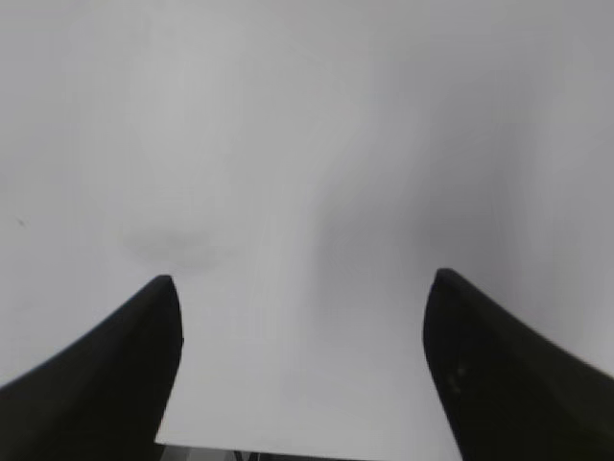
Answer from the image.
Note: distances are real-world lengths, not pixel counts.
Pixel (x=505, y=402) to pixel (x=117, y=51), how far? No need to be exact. 10 inches
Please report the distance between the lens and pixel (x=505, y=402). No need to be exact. I'd estimate 3 inches.
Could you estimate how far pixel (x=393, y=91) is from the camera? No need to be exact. Roughly 10 inches from the viewpoint.
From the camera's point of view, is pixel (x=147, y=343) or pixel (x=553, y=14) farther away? Looks like pixel (x=553, y=14).
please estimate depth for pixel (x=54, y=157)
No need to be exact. Looks like 11 inches.
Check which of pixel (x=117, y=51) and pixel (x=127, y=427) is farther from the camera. The more distant is pixel (x=117, y=51).
